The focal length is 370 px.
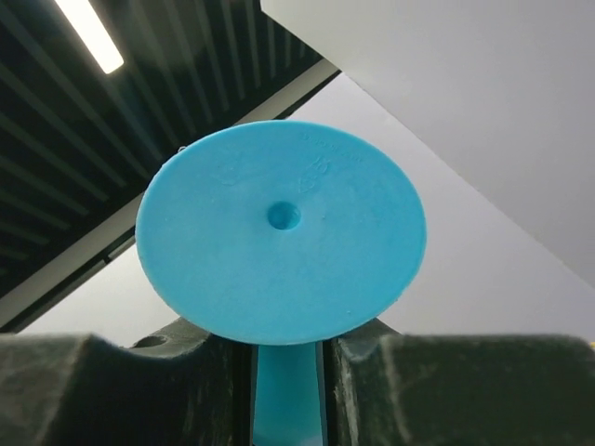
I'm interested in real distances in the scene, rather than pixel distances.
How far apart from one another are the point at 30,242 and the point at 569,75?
108.44 inches

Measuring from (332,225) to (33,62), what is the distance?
1.88 m

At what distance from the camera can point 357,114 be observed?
839 millimetres

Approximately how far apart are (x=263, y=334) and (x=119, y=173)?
8.555ft

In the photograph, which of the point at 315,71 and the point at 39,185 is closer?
the point at 39,185

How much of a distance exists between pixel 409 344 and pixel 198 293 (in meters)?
0.06

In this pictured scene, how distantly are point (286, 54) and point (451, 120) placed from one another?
87.91 inches

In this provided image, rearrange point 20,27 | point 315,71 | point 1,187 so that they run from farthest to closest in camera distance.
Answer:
point 315,71 > point 1,187 > point 20,27

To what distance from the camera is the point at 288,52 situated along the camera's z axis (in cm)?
262.8

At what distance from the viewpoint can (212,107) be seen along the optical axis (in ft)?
8.26

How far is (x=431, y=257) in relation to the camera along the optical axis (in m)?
0.74

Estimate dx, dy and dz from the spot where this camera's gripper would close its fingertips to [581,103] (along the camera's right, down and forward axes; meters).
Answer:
(0.385, -0.184, 0.337)

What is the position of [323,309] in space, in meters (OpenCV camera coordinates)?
(0.005, 0.018, 0.077)

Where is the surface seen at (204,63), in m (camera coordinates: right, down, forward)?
(-0.567, -0.954, 2.130)

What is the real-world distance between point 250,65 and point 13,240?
72.08 inches

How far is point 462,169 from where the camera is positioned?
0.78 meters

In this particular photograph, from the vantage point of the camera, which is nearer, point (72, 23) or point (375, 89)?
point (375, 89)

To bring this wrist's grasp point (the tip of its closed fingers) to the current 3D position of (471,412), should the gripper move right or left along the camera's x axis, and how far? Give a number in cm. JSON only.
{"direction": "right", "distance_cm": 2.0}

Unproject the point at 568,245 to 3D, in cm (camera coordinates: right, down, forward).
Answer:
(51.8, 3.9, 69.5)

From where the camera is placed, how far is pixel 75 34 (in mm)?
1462

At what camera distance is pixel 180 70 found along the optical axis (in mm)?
2048

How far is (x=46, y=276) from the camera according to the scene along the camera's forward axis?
8.186 ft

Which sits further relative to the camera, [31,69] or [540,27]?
[31,69]

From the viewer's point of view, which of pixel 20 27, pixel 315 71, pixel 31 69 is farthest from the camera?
pixel 315 71

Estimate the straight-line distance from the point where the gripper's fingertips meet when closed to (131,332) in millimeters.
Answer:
680

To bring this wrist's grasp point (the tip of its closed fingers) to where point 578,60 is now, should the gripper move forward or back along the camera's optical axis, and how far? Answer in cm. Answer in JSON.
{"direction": "forward", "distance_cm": 29.8}

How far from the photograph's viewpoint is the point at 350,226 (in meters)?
0.09
